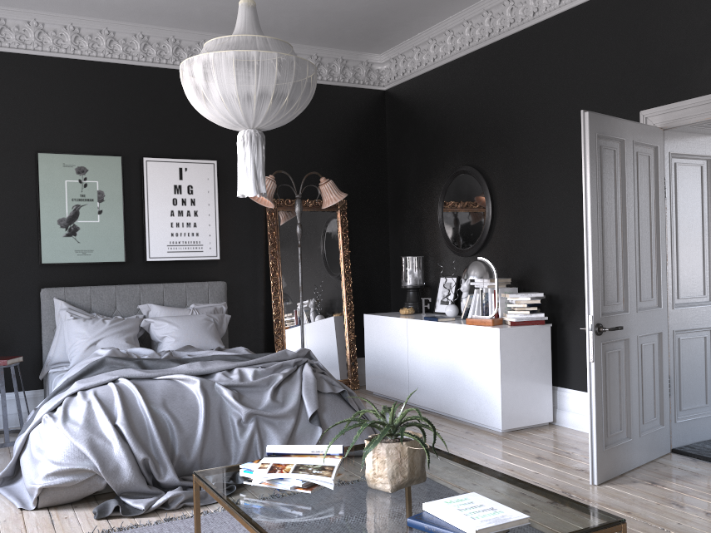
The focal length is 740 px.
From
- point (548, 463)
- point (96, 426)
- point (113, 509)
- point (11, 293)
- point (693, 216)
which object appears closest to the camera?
point (113, 509)

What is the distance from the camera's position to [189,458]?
4.87 metres

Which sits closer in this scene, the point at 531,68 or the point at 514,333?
the point at 514,333

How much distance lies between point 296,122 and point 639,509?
5.68 m

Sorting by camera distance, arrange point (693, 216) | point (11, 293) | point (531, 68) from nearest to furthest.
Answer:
point (693, 216) → point (531, 68) → point (11, 293)

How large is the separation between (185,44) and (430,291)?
368cm

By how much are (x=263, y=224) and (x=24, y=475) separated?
3.99m

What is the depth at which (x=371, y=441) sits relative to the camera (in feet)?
9.33

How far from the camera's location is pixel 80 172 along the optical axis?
7290 millimetres

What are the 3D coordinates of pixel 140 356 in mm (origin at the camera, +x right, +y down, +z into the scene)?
(-1810, 759, 6291)

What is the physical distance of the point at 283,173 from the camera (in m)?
8.30

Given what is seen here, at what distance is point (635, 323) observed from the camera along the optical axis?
4.97 meters

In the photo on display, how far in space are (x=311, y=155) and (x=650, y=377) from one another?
15.4 ft

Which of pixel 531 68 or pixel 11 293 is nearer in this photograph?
pixel 531 68

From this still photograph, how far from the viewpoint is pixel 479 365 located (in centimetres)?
627

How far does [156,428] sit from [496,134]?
4.15m

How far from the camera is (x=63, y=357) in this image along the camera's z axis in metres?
6.85

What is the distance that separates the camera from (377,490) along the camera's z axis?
2877mm

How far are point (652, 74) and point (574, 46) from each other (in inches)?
35.2

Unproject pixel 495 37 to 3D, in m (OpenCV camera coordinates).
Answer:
(1.32, -2.16, 6.94)

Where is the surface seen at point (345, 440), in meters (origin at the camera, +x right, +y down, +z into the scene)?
(-0.07, 1.26, 5.33)

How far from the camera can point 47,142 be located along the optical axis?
7.21m

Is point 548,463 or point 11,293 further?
point 11,293
